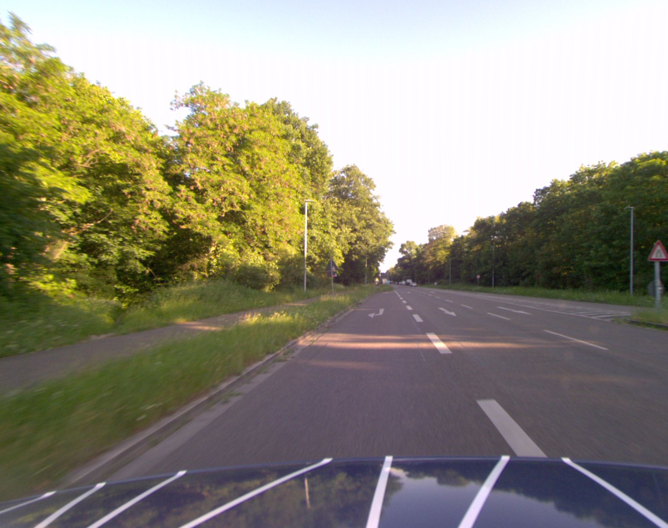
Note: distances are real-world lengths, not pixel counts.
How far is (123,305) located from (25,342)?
2145 cm

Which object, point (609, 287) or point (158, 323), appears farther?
point (609, 287)

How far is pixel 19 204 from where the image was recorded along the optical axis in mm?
8344

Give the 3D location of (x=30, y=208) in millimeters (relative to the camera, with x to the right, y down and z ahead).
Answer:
(-6356, -1144, 8692)

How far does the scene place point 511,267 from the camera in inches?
2245

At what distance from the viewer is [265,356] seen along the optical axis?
7.30 m

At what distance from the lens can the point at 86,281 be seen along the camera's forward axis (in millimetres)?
20375

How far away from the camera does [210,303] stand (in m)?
16.1

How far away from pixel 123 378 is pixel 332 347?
4803 millimetres

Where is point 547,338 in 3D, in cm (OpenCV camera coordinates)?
(599, 208, 870)

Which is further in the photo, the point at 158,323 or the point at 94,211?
the point at 94,211

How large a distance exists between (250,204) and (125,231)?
765 centimetres

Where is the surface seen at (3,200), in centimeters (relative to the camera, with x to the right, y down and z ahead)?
(-626, -120, 795)

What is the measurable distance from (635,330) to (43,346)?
52.4 ft

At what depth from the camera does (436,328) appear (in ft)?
38.3

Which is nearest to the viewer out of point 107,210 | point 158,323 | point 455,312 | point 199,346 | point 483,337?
point 199,346

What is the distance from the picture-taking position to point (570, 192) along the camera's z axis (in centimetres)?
4819

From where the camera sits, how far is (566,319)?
12.9 meters

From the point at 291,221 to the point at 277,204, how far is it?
16.7 ft

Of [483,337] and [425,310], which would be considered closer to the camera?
[483,337]

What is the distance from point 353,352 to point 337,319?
732 centimetres

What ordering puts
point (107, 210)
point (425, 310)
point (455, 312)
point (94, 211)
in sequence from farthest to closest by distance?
1. point (94, 211)
2. point (107, 210)
3. point (425, 310)
4. point (455, 312)

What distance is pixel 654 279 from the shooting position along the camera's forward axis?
87.6ft
